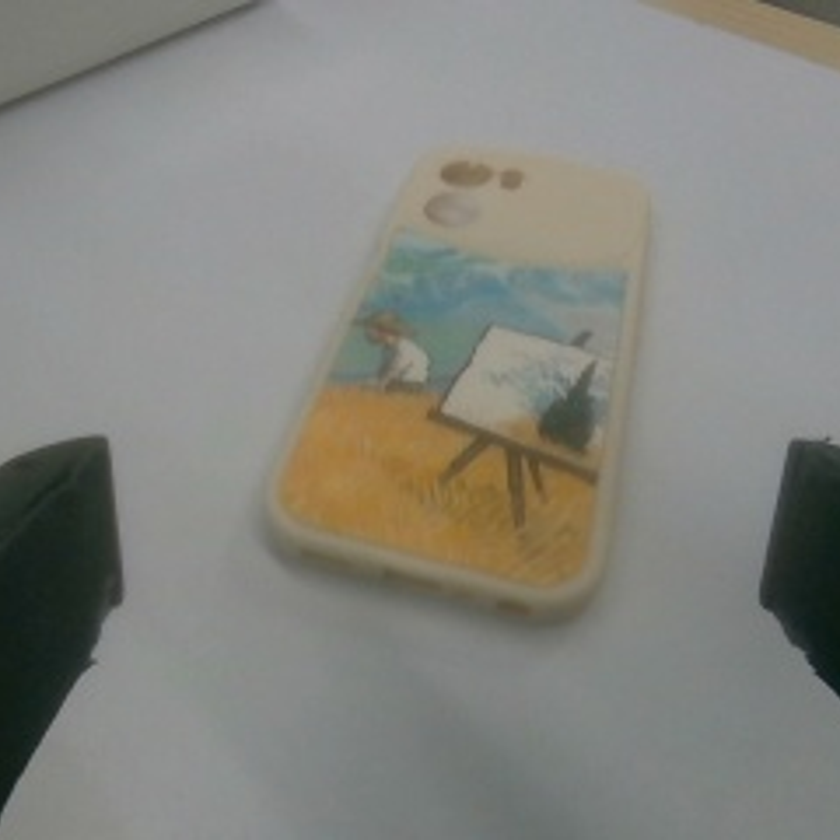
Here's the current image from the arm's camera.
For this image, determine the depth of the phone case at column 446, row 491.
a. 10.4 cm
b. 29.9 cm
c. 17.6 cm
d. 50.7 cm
c

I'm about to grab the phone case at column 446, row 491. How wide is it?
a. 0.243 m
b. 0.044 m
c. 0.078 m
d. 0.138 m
c

